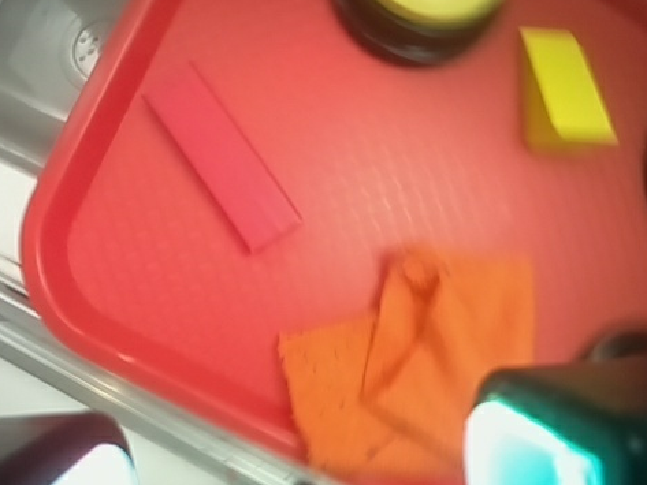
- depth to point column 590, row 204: 259 mm
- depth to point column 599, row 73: 266 mm
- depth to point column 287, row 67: 249 mm
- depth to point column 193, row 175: 239 mm
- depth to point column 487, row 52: 262 mm
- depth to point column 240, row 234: 238 mm
